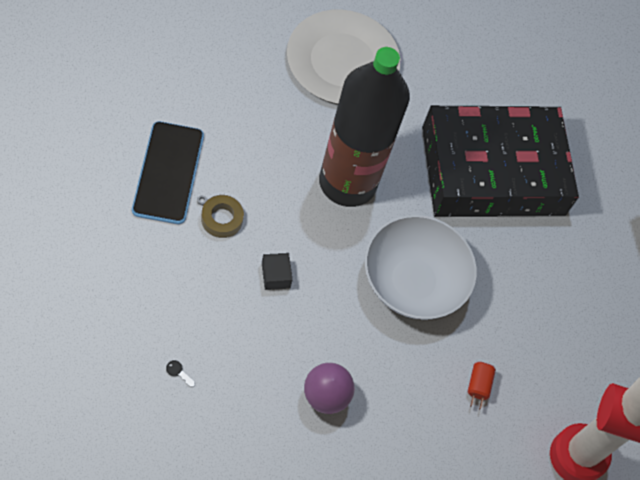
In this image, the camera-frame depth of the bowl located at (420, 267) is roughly 1.57 m.
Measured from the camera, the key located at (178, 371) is 1.46 m away.
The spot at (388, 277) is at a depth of 1.56 m.
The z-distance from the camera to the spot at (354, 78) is 1.40 m.
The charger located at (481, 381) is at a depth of 1.49 m.
